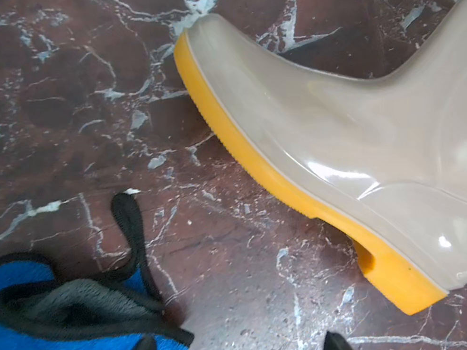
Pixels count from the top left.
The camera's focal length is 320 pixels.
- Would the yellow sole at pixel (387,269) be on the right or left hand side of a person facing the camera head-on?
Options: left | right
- left
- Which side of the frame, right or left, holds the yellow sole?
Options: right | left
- right
